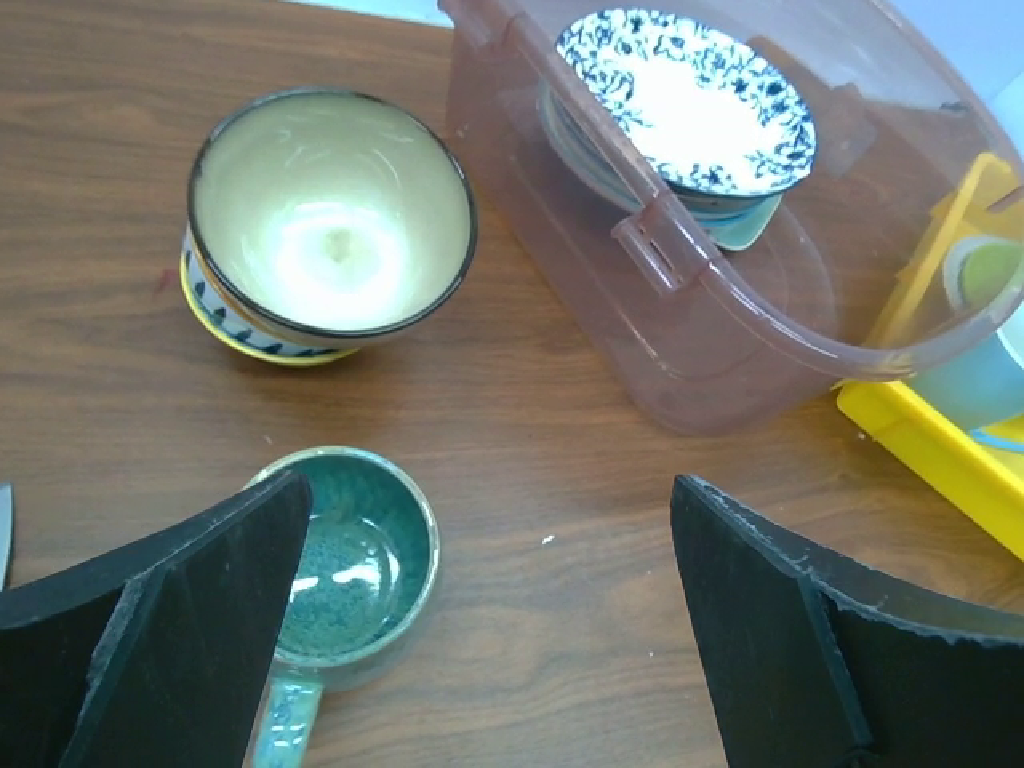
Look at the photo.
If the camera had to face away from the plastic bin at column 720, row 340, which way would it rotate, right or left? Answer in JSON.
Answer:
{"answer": "left"}
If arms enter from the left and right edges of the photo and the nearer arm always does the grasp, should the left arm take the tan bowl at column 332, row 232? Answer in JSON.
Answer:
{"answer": "yes"}
